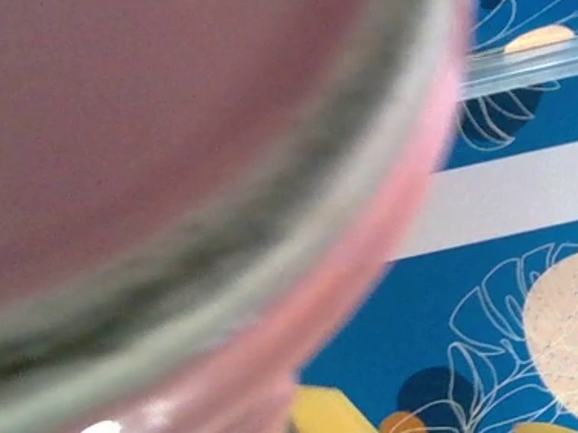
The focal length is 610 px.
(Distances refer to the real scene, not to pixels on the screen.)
Based on this photo, what's the distance between pixel [574, 29] and pixel [514, 151]? Around 7.3 in
Give me the range from the camera to pixel [329, 384]. Around 31.2 in
Please tell me the depth of pixel [514, 151] as seen from the camera. Around 32.5 in
What's the distance from my viewpoint to pixel [574, 29]? Around 31.2 in
How far is pixel [434, 298] from pixel [329, 384]? Around 7.1 in
Is it more than 20 in from the camera to pixel [489, 152]? Return a boolean. True
For this image, determine the depth of pixel [568, 419]. Around 28.5 in
